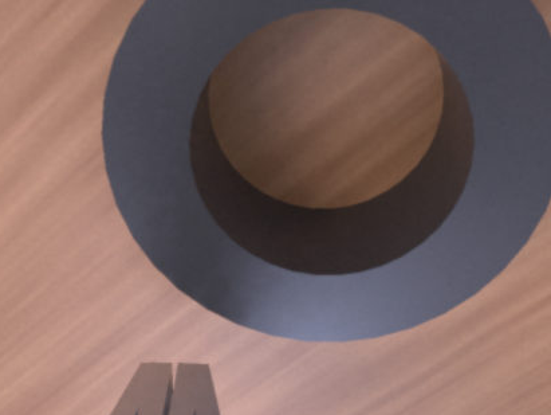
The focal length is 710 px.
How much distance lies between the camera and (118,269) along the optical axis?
11.0cm

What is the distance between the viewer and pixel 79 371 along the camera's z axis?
0.390 ft

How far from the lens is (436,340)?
11.4 cm

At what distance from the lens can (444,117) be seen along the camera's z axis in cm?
9.6

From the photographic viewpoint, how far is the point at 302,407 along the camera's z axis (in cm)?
12.1

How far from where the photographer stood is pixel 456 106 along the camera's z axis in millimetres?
88

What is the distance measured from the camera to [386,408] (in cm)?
12.0

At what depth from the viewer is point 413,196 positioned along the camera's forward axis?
0.095 metres
